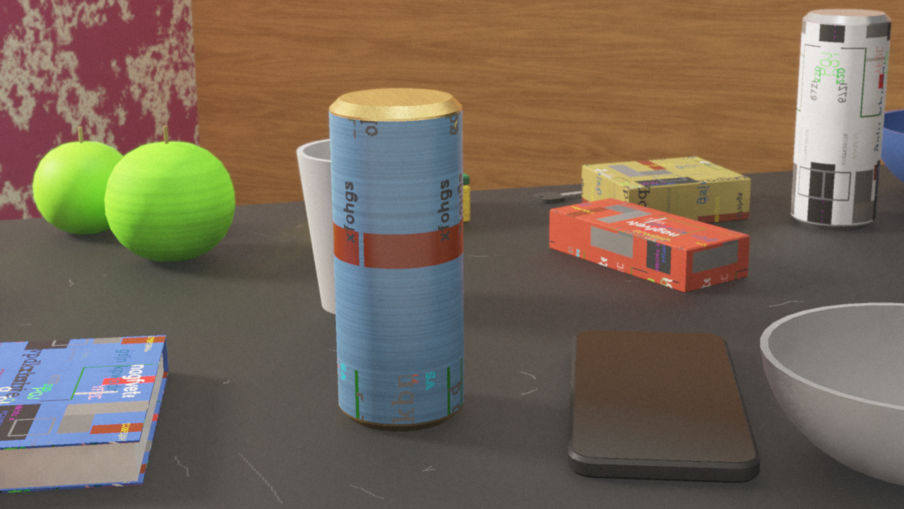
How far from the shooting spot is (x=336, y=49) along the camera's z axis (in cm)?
450.1

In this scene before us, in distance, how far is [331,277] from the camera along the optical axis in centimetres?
69.0

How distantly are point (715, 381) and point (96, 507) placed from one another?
0.859ft

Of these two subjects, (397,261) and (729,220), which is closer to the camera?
(397,261)

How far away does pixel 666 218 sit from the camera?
0.785 metres

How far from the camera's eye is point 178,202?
0.757 meters

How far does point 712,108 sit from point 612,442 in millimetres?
3615

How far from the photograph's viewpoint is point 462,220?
54.6 centimetres

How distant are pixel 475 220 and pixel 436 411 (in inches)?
13.63

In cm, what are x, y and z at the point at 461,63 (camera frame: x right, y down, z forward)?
(3.1, -61.1, 432.7)

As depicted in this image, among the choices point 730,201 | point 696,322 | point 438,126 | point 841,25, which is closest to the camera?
point 438,126

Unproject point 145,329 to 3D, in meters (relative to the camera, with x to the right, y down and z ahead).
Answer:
(-0.154, 0.038, 0.678)

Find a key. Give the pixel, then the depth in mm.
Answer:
[554,197], 929 mm

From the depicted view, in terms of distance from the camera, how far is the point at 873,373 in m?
0.563

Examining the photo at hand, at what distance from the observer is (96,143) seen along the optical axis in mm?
849

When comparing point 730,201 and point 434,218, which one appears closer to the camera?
point 434,218

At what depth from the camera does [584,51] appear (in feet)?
13.601

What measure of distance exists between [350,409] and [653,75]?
11.912ft
